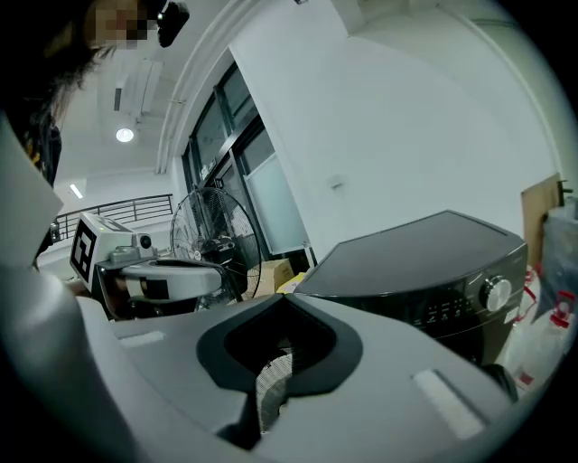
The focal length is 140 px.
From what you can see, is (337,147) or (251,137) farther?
(251,137)

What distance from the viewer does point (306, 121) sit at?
0.923 meters

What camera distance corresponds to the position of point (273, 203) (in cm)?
174.9

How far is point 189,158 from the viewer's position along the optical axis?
3357 mm

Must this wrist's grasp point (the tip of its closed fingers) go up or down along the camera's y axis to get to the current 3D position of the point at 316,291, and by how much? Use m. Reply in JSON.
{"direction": "down", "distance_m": 0.118}

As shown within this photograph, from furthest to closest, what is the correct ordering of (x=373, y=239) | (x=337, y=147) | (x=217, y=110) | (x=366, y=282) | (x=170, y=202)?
(x=170, y=202) → (x=217, y=110) → (x=337, y=147) → (x=373, y=239) → (x=366, y=282)

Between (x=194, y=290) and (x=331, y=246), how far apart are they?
3.410ft

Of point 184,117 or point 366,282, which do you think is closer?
point 366,282

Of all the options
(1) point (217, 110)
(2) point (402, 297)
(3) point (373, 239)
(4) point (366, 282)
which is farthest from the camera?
(1) point (217, 110)

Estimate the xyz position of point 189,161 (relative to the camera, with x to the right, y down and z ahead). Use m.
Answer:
(-2.970, -1.993, 3.413)

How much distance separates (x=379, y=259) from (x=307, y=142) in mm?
986

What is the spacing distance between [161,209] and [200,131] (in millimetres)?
2770

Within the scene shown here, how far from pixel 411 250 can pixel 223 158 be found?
8.428 ft

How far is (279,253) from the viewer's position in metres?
1.895

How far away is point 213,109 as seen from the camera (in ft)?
7.369

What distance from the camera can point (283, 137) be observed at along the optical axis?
1085 millimetres

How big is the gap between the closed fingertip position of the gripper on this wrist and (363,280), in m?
0.275

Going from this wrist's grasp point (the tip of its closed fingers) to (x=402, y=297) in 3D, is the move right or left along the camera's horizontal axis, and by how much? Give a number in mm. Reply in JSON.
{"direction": "right", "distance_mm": 218}

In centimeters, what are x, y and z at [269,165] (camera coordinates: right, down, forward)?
(-21.4, -78.4, 164.1)

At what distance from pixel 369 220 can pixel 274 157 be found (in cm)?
130.7

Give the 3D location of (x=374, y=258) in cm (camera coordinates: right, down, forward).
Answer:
(27.4, 9.8, 37.5)

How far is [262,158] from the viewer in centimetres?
177.4

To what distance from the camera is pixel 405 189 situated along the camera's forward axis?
0.658 meters

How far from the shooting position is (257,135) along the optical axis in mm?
1722

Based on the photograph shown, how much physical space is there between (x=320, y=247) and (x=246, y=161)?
5.730ft

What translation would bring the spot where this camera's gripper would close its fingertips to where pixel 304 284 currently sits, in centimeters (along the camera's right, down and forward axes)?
(6.4, 12.7, 29.7)

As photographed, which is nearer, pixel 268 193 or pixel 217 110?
pixel 268 193
